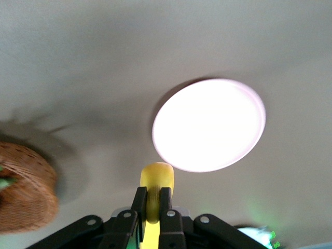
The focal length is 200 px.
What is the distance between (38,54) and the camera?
0.965 ft

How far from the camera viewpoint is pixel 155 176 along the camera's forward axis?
0.171 metres

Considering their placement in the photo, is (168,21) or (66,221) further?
(66,221)

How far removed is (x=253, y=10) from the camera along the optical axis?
0.278 meters

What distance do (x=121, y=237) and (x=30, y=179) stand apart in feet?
1.053

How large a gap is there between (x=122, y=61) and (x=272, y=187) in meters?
0.462

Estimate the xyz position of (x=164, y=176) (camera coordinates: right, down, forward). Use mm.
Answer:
(-2, 44, 174)

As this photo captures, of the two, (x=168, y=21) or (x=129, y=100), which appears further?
(x=129, y=100)

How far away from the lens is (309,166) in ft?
1.514

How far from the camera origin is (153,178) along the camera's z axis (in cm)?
17.0

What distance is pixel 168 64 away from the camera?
0.314m

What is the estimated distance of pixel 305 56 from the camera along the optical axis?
319 mm

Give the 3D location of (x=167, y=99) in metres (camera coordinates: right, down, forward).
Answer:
(0.001, -0.044, 0.346)

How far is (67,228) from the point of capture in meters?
0.104

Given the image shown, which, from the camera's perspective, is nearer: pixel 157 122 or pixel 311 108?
pixel 157 122

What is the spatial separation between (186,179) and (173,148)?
0.118 meters

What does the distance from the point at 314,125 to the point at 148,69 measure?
344mm
